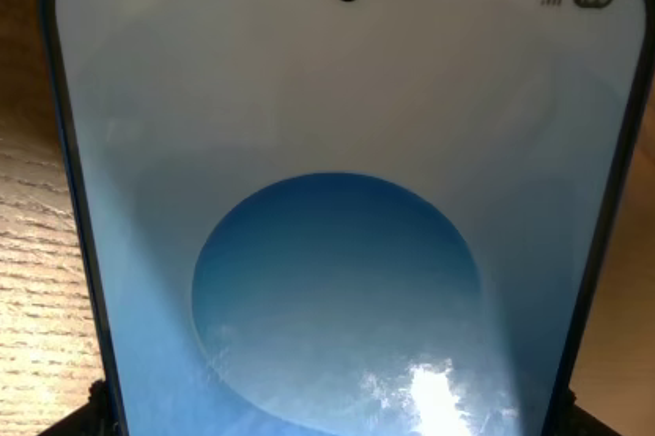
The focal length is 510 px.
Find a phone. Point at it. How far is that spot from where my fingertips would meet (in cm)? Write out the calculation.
Where the fingertips would meet: at (332, 430), depth ≈ 9.5 cm
Phone: at (348, 131), depth ≈ 7.0 cm
Ahead = object depth - fingertip depth = 7.0 - 9.5 = -2.5 cm
Right of the fingertips ≈ 0.3 cm
Down from the fingertips ≈ -5.0 cm
Straight-line distance = sqrt(ahead^2 + right^2 + down^2) = sqrt((-2.5)^2 + 0.3^2 + (-5.0)^2) = 5.6 cm
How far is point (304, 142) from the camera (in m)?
0.071
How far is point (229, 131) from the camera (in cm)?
7.0
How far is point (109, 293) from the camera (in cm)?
7.9
